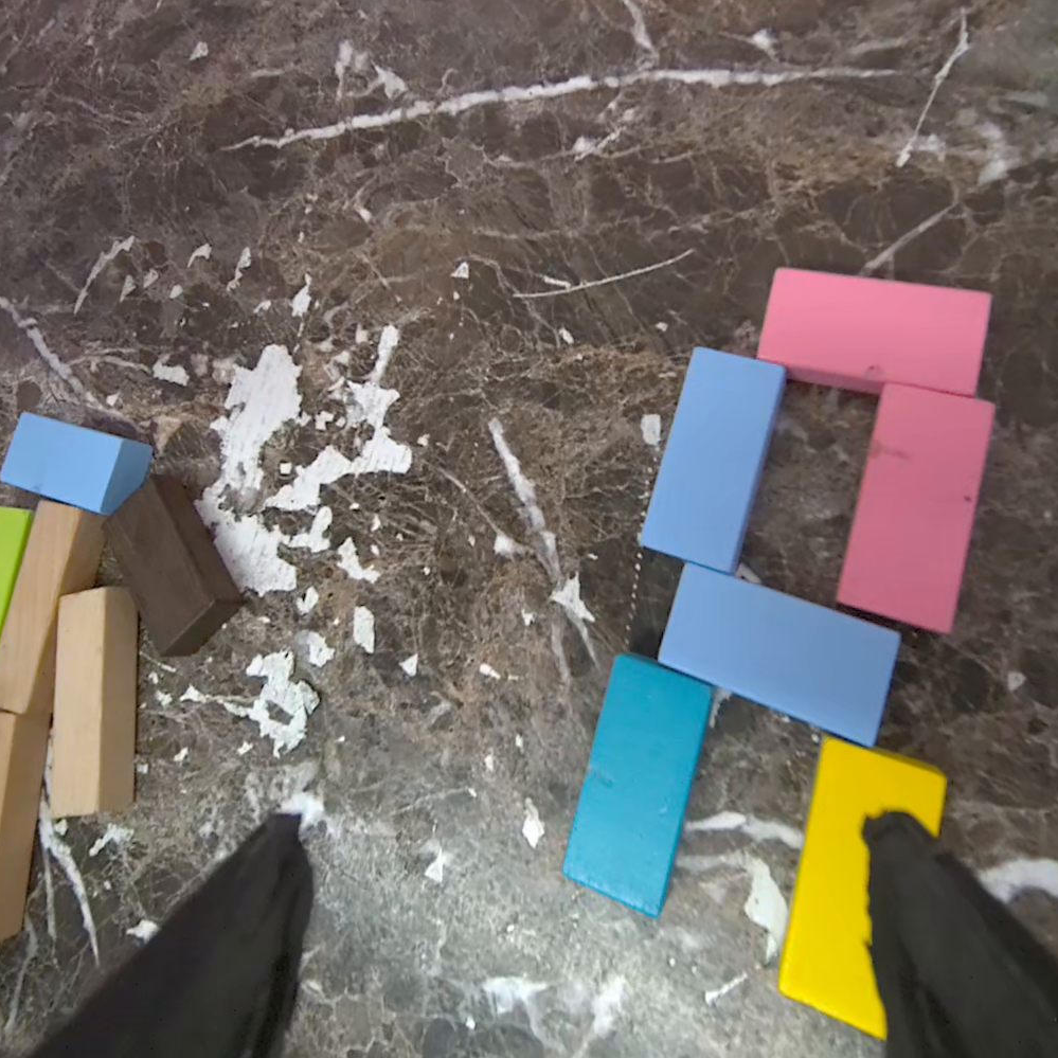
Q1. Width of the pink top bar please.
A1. Somewhere near 3.1 centimeters.

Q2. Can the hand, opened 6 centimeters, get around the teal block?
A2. Yes

